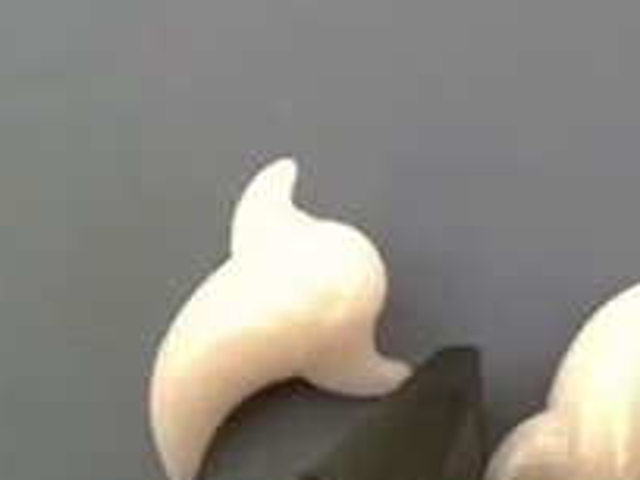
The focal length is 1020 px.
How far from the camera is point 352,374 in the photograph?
0.11 metres

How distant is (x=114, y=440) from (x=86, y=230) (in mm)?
24

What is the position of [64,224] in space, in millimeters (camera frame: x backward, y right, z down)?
(-121, -28, -2)

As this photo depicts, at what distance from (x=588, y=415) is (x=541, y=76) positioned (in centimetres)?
4.0

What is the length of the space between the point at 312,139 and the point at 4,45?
0.128ft

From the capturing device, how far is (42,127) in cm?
12.5

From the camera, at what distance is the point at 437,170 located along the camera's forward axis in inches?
4.54

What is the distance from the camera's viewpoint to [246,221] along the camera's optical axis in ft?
0.38

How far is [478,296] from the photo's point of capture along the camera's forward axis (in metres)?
0.11

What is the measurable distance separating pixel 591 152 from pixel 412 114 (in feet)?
0.07

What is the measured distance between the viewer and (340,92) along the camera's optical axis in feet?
0.39

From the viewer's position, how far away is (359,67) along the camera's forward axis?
0.12m

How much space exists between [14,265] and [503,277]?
0.179ft

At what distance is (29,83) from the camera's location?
12.6cm

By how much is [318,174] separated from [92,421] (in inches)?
1.42

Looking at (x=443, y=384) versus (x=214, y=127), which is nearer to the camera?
(x=443, y=384)

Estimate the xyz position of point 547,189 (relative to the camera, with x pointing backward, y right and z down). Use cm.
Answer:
(-11.3, 2.6, -0.6)

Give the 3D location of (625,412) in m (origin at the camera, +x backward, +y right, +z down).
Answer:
(-0.099, 0.031, 0.017)

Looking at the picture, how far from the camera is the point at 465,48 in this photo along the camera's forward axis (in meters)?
0.12
